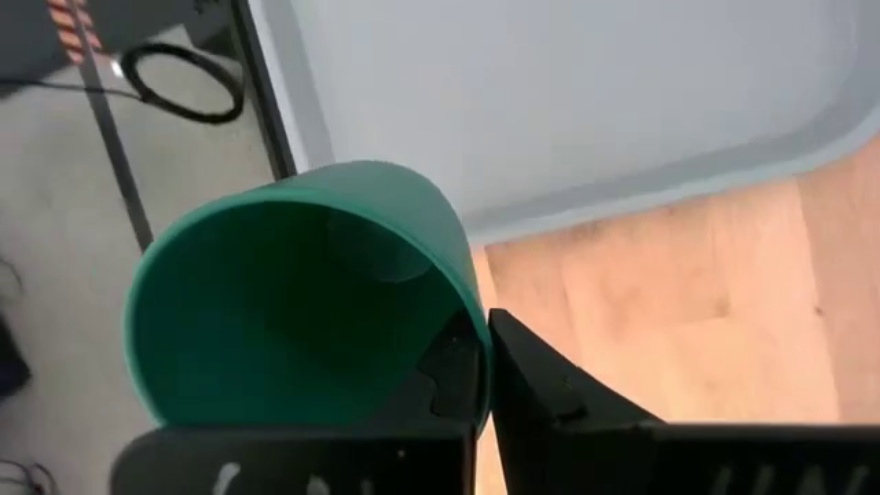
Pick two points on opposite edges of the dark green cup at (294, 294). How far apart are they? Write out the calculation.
Real size ~ 6.8 cm
Edge pixels: (128, 297), (475, 291)
Size in the image = sqrt((475 - 128)**2 + (297 - 291)**2) = 347 px
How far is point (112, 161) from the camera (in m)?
1.341
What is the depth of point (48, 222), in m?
1.464
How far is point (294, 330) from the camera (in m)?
0.139
